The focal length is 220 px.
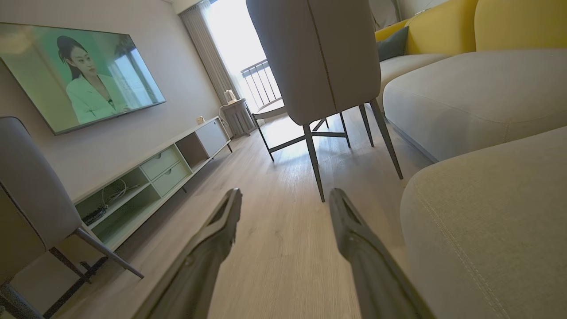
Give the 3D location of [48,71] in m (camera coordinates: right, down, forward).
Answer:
(-1.718, -0.638, 1.529)

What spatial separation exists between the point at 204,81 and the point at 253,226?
3.339m

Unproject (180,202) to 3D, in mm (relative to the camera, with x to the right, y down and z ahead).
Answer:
(-959, 411, 2058)

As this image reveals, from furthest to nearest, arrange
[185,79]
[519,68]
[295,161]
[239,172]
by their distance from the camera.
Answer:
[185,79] > [239,172] > [295,161] > [519,68]

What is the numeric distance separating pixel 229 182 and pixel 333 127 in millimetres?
1082

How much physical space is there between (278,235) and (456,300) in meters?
0.807

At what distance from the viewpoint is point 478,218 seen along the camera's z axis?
0.314m

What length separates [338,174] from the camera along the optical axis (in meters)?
1.324

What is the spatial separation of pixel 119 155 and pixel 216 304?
1.746 m

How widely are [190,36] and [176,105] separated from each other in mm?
1702

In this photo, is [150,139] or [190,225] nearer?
[190,225]

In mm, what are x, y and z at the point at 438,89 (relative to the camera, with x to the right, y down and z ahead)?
(653, -290, 907)

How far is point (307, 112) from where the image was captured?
3.236 feet

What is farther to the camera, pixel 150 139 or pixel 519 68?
pixel 150 139

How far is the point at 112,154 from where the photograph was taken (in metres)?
1.869

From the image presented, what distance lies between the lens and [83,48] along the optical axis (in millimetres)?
1843

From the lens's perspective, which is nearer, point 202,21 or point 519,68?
point 519,68

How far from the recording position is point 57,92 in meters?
1.561

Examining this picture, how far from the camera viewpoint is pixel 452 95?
0.786 meters

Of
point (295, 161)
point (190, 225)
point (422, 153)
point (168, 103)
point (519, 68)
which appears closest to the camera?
point (519, 68)

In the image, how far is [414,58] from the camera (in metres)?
1.879

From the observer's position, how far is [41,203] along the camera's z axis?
89.4 cm

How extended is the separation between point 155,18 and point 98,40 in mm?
1367
